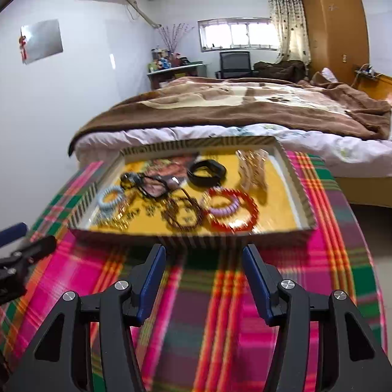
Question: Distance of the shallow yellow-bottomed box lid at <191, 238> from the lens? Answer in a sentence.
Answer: The shallow yellow-bottomed box lid at <191, 238> is at a depth of 185 mm.

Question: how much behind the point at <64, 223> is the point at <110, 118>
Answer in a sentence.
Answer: The depth gap between the point at <64, 223> and the farther point at <110, 118> is 489 mm.

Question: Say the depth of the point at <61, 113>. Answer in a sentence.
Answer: The point at <61, 113> is at a depth of 1109 mm.

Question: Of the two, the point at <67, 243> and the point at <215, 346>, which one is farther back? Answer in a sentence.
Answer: Checking the point at <67, 243> against the point at <215, 346>, the farther from the camera turns out to be the point at <67, 243>.

